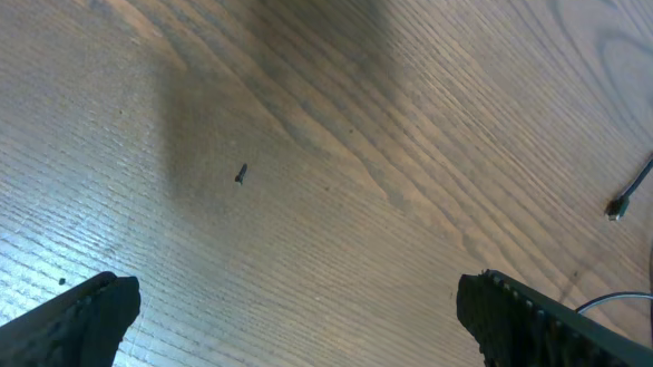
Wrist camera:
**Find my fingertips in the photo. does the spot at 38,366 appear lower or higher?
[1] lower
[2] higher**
1

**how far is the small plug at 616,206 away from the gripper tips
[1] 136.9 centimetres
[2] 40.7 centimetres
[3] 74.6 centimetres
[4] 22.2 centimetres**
2

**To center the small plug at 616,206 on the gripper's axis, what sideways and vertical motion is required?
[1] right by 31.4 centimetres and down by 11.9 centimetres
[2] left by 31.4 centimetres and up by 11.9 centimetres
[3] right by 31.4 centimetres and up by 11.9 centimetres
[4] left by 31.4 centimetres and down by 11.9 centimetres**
1

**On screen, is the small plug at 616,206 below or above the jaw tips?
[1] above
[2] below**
1

